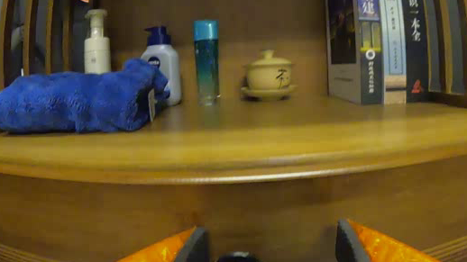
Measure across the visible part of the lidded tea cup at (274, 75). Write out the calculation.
Real size ≈ 6.9 cm
Opposite edges: (245, 75), (291, 75)
Apparent size = 291 − 245 = 46 px
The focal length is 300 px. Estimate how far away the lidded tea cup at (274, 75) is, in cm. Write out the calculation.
Depth = focal length × real size ÷ apparent size = 300 × 6.9 ÷ 46 = 45.0 cm
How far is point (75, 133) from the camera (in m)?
0.234
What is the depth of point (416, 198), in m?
0.170
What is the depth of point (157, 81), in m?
0.338
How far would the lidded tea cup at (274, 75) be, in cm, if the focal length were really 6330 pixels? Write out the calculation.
Depth = focal length × real size ÷ apparent size = 6330 × 6.9 ÷ 46 = 949.5 cm
